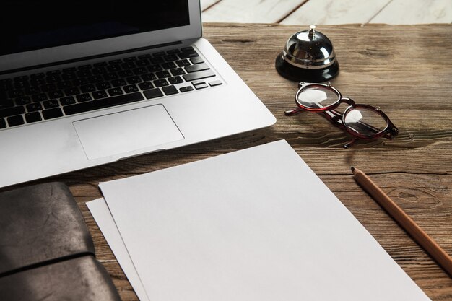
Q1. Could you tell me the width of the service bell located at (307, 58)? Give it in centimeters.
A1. I'd say 7.2 cm.

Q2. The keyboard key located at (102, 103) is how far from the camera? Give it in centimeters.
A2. The depth is 95.0 cm.

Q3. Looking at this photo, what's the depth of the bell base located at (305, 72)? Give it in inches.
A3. Roughly 40.3 in.

